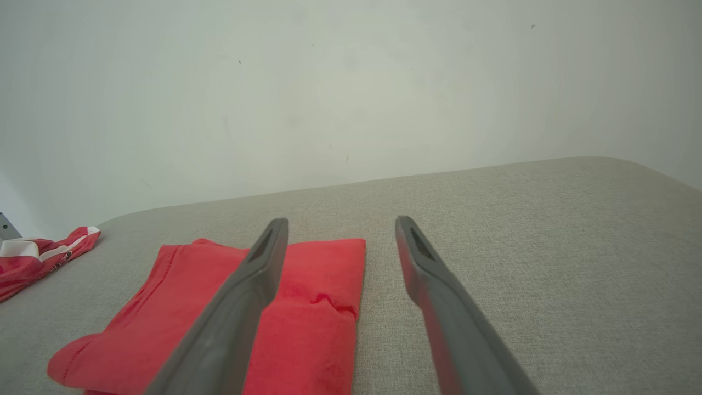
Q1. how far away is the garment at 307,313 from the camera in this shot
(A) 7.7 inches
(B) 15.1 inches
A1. (A) 7.7 inches

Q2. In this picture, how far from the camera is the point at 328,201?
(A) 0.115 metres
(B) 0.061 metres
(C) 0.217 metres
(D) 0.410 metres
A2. (D) 0.410 metres

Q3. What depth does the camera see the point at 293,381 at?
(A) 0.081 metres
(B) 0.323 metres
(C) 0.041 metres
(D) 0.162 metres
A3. (D) 0.162 metres

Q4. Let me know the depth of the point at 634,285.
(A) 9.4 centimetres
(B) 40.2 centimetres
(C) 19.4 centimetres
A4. (C) 19.4 centimetres

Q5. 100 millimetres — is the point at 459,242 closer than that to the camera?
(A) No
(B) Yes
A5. (A) No

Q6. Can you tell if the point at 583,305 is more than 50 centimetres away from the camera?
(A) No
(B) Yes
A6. (A) No

